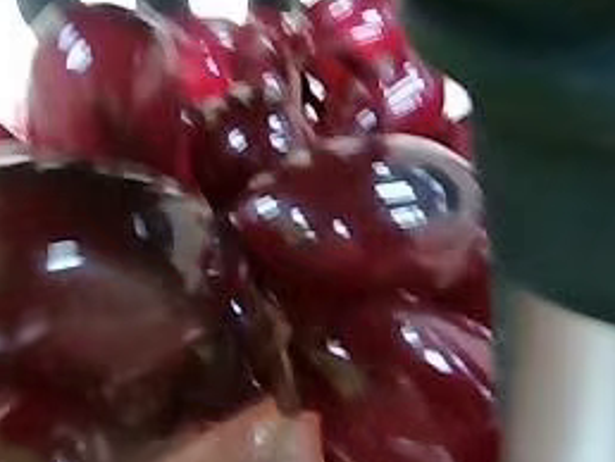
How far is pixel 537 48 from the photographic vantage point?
58mm

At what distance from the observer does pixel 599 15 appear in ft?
0.178

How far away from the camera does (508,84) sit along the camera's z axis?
0.197ft

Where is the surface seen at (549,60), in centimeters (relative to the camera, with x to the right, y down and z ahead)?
(1.8, -1.2, 5.7)

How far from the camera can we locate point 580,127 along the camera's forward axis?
58 mm

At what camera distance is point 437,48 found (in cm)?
6.4

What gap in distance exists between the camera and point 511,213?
0.068m

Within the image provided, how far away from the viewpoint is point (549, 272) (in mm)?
69

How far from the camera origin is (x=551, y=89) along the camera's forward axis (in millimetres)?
58

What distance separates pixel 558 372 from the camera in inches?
2.89
